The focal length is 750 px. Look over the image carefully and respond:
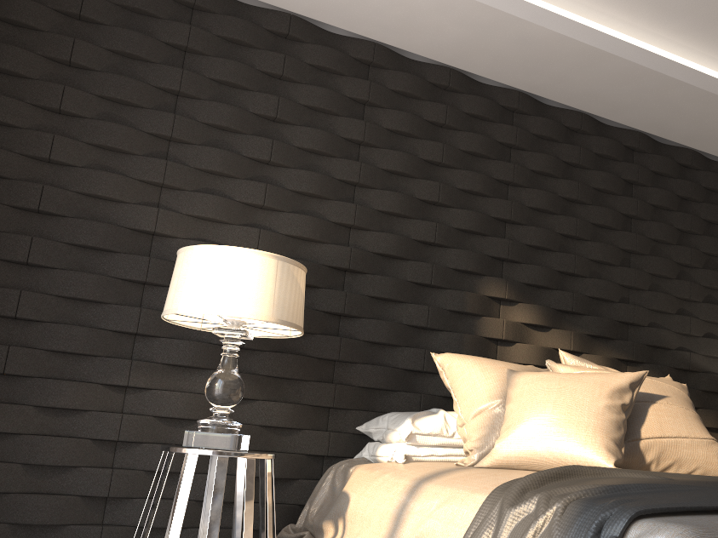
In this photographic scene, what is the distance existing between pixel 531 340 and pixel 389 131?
1.22 metres

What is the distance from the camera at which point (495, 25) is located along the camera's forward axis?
10.7 feet

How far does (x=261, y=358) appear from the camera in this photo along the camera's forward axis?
10.3 ft

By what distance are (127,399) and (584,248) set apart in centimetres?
229

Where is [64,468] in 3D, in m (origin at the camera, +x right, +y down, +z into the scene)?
(-1.04, 0.71, 2.83)

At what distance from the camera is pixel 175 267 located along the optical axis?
2558 millimetres

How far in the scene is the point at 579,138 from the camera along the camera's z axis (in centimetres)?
394

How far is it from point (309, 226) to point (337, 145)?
406 millimetres

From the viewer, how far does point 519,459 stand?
2375mm

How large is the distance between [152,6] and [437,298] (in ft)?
5.62

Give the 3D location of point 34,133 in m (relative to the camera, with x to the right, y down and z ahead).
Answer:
(-1.19, -0.50, 2.97)

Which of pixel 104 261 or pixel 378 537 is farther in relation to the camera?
pixel 104 261

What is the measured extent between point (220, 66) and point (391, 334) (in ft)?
4.40

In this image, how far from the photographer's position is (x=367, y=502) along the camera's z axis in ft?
8.25

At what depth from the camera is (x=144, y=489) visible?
289 cm

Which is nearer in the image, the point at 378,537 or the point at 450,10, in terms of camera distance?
the point at 378,537

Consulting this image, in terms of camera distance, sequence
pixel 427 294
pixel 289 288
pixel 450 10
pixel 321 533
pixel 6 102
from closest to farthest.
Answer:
1. pixel 289 288
2. pixel 321 533
3. pixel 6 102
4. pixel 450 10
5. pixel 427 294

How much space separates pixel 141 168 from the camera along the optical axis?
10.1ft

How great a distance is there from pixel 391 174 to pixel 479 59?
71 cm

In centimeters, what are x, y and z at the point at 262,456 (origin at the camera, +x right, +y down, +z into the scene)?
(-30, 59, 242)

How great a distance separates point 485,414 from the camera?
2.68 m

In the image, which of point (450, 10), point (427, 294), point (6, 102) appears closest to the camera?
point (6, 102)

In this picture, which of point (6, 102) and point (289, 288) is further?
point (6, 102)
